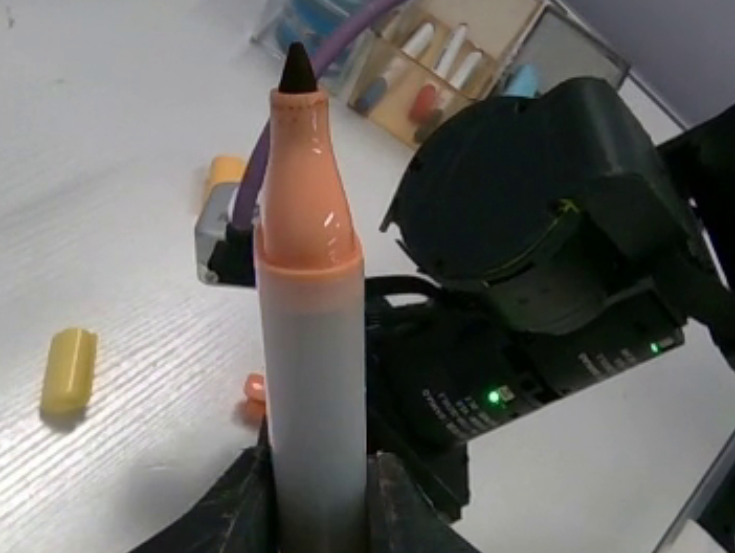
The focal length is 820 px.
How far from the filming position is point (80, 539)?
0.36 metres

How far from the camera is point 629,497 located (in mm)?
500

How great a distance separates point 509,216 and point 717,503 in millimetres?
384

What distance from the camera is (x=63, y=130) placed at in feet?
1.60

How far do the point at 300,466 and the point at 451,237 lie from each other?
128mm

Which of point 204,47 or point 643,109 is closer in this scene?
point 204,47

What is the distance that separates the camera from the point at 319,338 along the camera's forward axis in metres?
0.11

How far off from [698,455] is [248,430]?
1.028 ft

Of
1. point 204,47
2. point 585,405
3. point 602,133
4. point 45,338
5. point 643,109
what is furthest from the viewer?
point 643,109

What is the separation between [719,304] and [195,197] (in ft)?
1.08

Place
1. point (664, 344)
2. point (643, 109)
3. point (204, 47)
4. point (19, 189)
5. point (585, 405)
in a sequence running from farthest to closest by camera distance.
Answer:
1. point (643, 109)
2. point (204, 47)
3. point (585, 405)
4. point (19, 189)
5. point (664, 344)

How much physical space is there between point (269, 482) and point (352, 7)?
18.89 inches

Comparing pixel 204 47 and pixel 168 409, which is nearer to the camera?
pixel 168 409

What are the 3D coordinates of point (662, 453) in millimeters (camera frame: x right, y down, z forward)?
(195, 117, 532)

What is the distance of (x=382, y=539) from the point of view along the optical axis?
0.10m

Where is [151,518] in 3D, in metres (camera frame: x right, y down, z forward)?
(-0.103, 0.115, 0.378)

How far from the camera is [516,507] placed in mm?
463

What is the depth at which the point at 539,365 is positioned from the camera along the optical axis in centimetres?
29.2

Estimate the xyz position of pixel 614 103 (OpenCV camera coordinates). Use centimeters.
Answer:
(6.8, -4.7, 23.4)

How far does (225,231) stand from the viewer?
0.951 ft

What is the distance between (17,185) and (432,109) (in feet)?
0.91

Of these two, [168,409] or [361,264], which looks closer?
[361,264]

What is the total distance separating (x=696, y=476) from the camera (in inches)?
20.98
